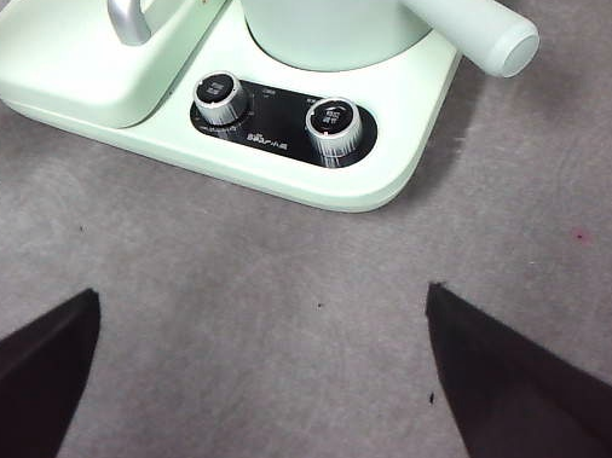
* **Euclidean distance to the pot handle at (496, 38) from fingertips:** 216 mm.
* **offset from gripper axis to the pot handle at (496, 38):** Right 117 mm, up 37 mm.
